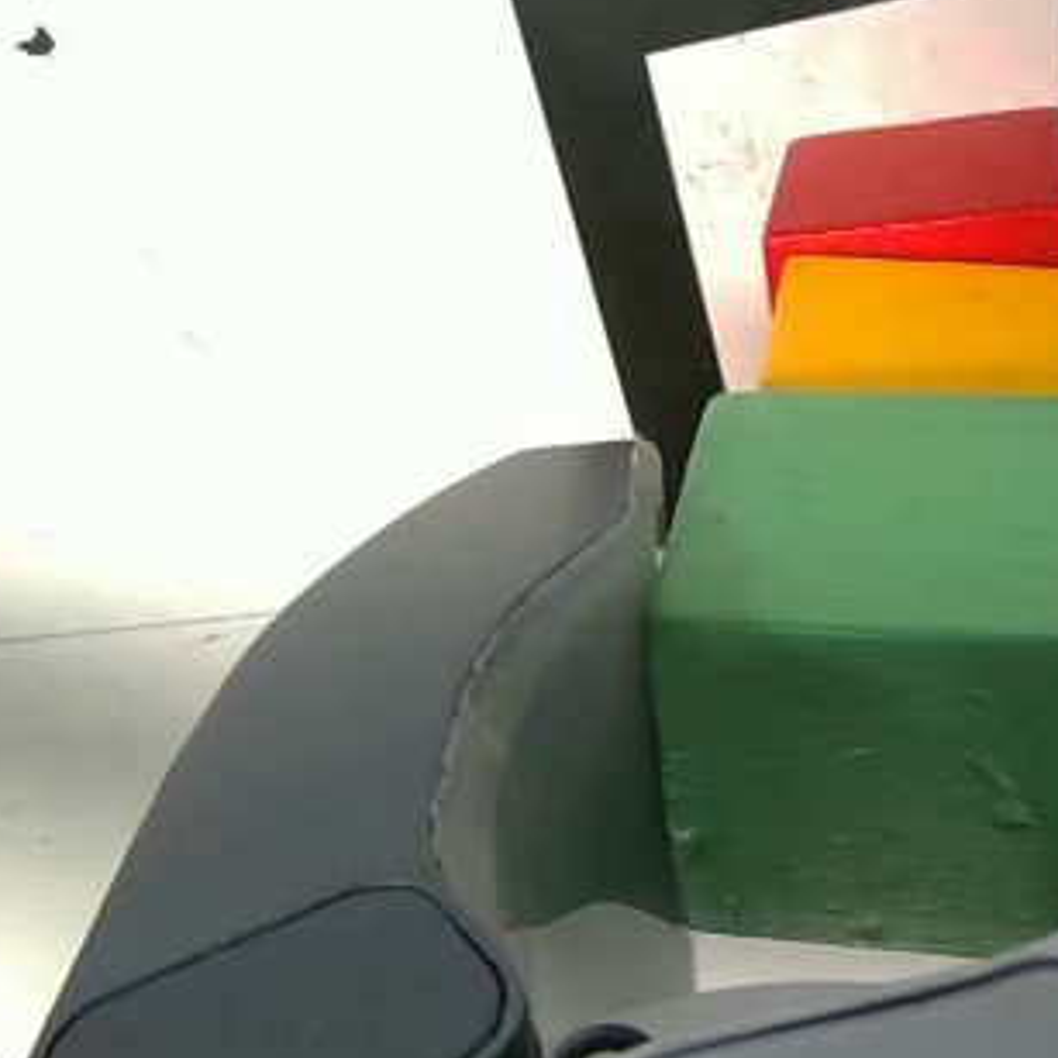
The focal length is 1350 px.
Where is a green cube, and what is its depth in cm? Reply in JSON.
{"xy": [894, 649], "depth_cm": 10.4}
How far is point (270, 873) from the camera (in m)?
0.08
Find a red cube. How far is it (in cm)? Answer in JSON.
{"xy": [949, 191], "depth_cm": 17.7}
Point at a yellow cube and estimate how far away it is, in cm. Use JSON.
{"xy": [863, 322], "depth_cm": 16.2}
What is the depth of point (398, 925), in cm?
7.3
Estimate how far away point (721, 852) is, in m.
0.12
